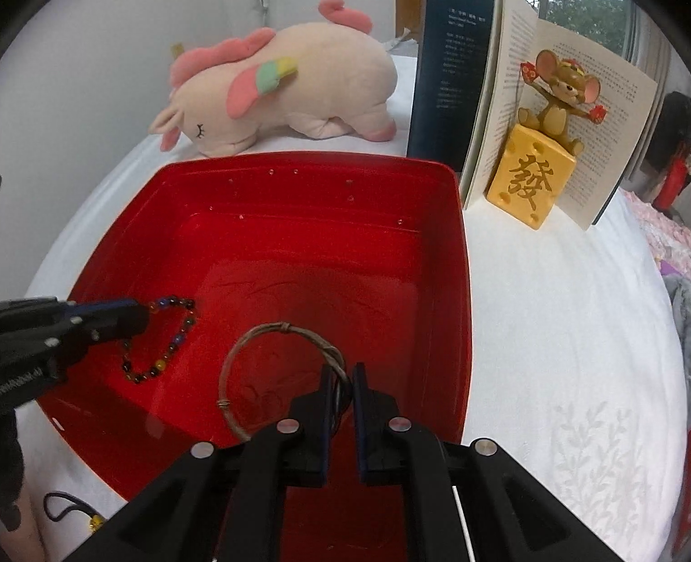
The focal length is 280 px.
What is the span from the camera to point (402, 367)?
0.520 feet

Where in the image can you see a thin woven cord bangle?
(270, 329)

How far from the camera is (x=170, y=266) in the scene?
8.61 inches

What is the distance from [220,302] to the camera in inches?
7.61

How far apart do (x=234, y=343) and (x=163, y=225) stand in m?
0.146

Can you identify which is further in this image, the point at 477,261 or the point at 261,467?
the point at 477,261

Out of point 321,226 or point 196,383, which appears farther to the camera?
point 321,226

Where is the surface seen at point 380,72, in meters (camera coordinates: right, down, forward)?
(0.038, -0.230, 0.241)

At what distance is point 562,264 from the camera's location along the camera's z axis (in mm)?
199

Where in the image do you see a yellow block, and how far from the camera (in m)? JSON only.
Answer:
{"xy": [532, 182], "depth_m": 0.202}

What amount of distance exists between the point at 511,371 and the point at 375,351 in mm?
92

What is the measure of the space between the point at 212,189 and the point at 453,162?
0.239m

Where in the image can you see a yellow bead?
[93,520]

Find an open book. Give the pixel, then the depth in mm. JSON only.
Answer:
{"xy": [455, 73], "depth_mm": 174}

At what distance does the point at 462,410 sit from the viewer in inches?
3.26

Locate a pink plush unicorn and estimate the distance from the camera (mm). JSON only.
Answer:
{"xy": [288, 91], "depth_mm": 243}

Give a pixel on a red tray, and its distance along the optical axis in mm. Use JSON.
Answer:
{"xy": [451, 273], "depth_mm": 135}

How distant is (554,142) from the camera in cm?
17.1

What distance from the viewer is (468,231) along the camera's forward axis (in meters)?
0.222

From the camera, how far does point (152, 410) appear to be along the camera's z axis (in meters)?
0.145

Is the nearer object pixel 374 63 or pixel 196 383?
pixel 196 383

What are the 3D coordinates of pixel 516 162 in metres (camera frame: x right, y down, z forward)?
(0.154, -0.110, 0.202)

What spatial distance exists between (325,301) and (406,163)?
0.108 metres
